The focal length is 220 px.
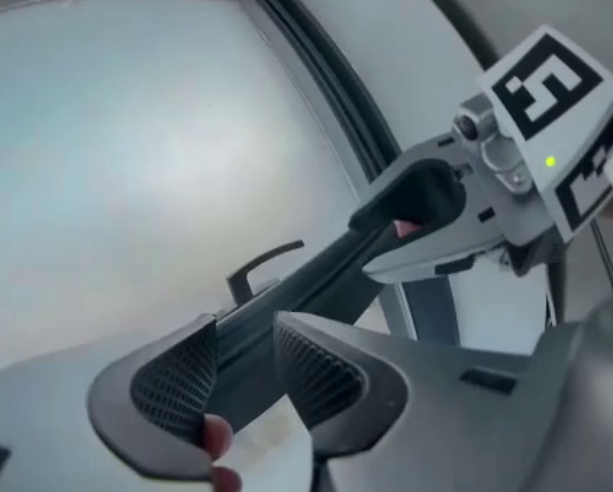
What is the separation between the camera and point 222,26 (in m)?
0.35

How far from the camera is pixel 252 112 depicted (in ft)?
1.23

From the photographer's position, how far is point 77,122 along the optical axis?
0.538 ft

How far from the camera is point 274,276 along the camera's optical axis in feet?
1.10

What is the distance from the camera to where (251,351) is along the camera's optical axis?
0.24 m

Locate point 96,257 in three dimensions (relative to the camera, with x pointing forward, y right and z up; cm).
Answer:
(18.6, -24.5, -2.4)

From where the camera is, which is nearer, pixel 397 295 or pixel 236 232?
pixel 236 232

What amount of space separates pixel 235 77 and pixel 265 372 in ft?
1.72

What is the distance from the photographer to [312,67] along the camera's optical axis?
432 millimetres

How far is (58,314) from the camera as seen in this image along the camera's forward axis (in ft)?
0.49

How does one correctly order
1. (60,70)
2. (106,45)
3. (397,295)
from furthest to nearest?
1. (397,295)
2. (106,45)
3. (60,70)

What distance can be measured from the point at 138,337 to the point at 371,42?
2.351ft

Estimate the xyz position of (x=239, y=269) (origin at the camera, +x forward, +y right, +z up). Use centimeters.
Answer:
(28.8, -8.9, -3.3)

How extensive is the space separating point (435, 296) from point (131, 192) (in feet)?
2.40

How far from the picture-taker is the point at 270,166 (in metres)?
0.38

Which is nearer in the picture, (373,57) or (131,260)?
(131,260)

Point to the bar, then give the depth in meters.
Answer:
[316, 273], 0.340 meters

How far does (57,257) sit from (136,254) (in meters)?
0.10
